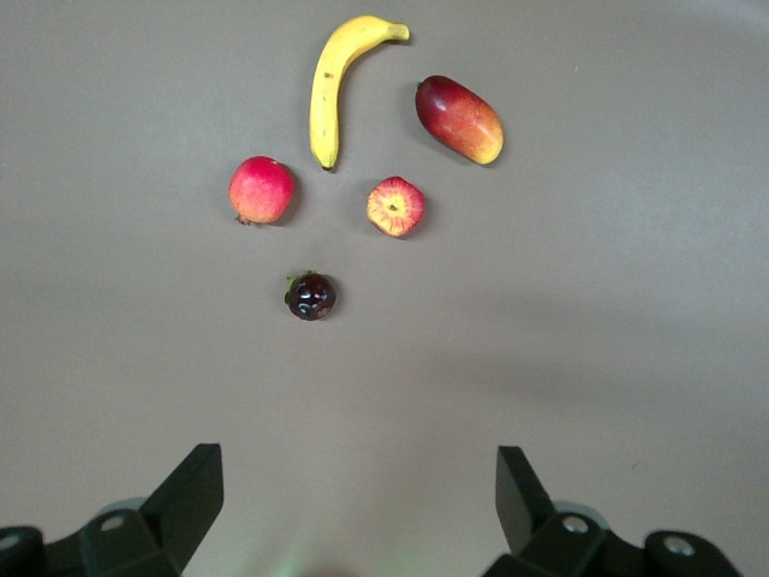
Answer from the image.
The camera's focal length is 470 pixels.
For the fingertips to meet the plain red fruit at (262, 190), what sideways, vertical and forward/back shift is required? left: 13.7 cm; up: 14.9 cm; forward: 39.3 cm
The gripper should point straight at the small flecked apple at (395, 204). How far must it move in each in-plane direction? right: 1.8 cm; up: 13.1 cm
Please say whether the dark round fruit at (311, 293) lies to the right of the robot's hand. no
in gripper-cam coordinates, is the dark round fruit at (311, 293) an up move or a down move? up
Suppose you drive the end effector forward by 20 cm. Would you still come up short of the dark round fruit at (311, 293)? yes
How much further along its pointing direction must the tool tip go to reach the level of the small flecked apple at (395, 204)? 38.6 cm
